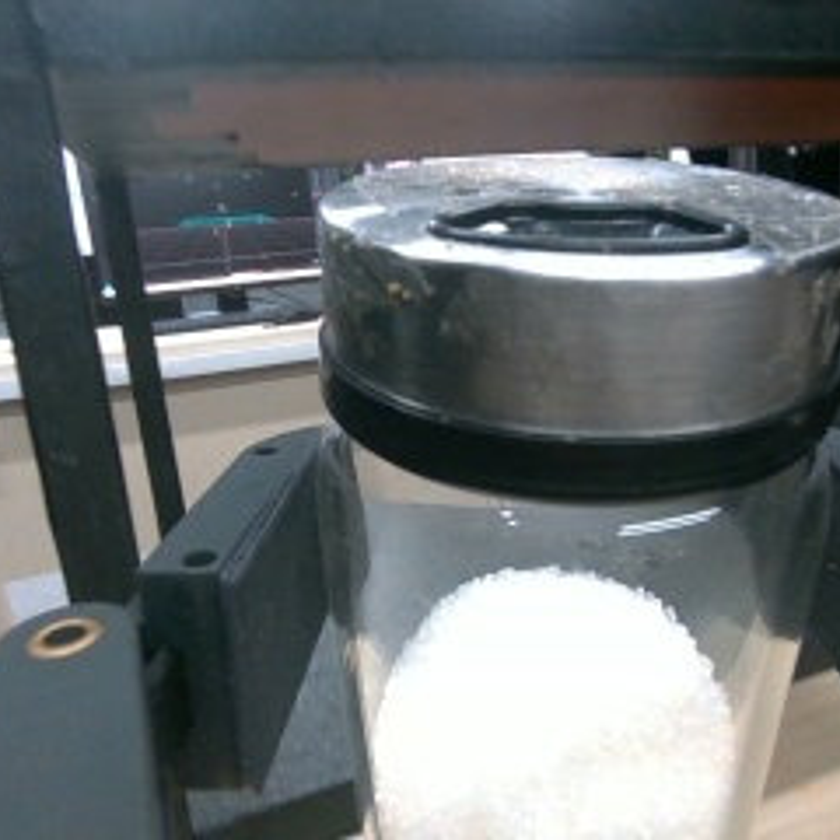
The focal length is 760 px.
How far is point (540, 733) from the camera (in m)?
0.079
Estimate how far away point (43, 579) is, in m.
1.374
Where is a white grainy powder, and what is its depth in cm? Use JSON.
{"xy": [554, 726], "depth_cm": 7.9}
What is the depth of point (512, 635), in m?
0.076
